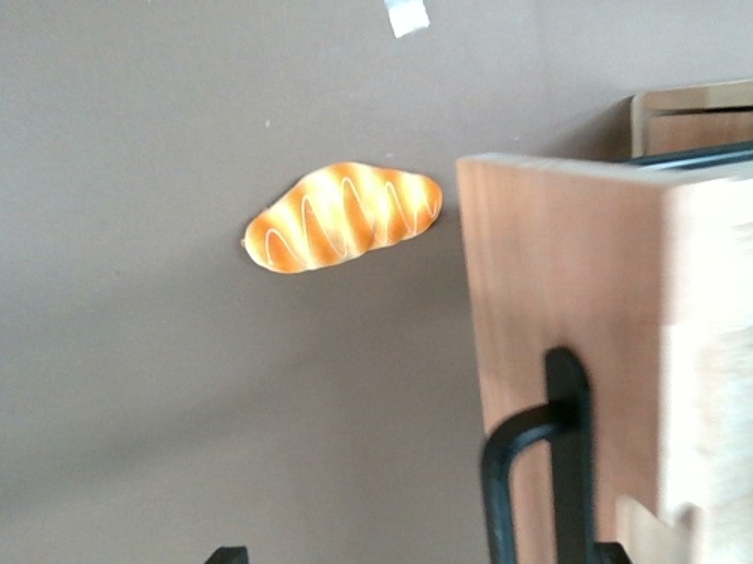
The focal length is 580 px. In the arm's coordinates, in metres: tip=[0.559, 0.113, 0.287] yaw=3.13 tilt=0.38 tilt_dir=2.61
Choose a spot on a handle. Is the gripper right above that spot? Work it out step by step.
Handle: pixel (504, 528)
Going straight down, the gripper lands at: (310, 285)
Gap right in the image ≈ 0.036 m
Gap up in the image ≈ -0.027 m
Image right, in the arm's axes = (cos(yaw), sin(yaw)) = (cos(3.13), sin(3.13)) = (-1.000, 0.012)
Image up, in the arm's axes = (-sin(yaw), cos(yaw)) = (-0.012, -1.000)
Move = gap right · image right + gap up · image up = 0.036 · (-1.000, 0.012) + (-0.027) · (-0.012, -1.000) = (-0.036, 0.027) m
Goal = tip + move = (0.559, 0.113) + (-0.036, 0.027) = (0.523, 0.140) m
Distance to move = √((-0.036)² + 0.027²) = 0.045 m
Lined up (within 0.02 m)? 0.045 ≥ 0.02, so no
